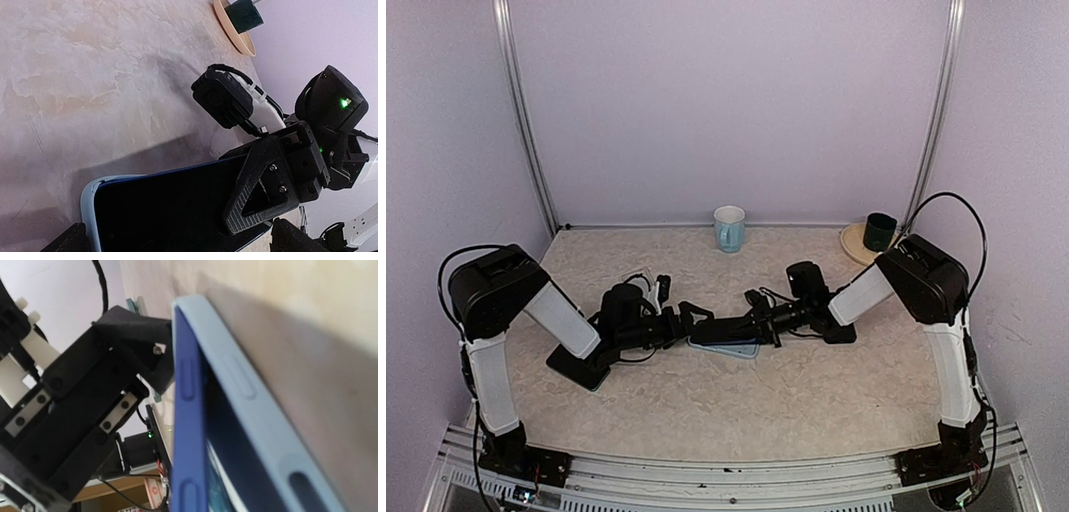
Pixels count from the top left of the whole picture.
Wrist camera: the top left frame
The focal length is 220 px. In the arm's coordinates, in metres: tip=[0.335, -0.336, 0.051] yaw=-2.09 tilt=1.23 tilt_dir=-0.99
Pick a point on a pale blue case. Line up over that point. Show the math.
Pale blue case: at (88, 194)
Where the gripper would land: (148, 237)
Gap right in the image ≈ -0.028 m
Gap up in the image ≈ 0.019 m
Image right, in the arm's axes = (cos(yaw), sin(yaw)) = (cos(-2.09), sin(-2.09)) = (-0.496, -0.868)
Image up, in the arm's axes = (-sin(yaw), cos(yaw)) = (0.868, -0.496)
Move = gap right × image right + gap up × image up = -0.028 × (-0.496, -0.868) + 0.019 × (0.868, -0.496) = (0.030, 0.015) m
Target = tip + move = (0.335, -0.336) + (0.030, 0.015) = (0.365, -0.321) m
Length of the move = √(0.030² + 0.015²) = 0.034 m
Already lined up (within 0.02 m)? 0.034 ≥ 0.02, so no
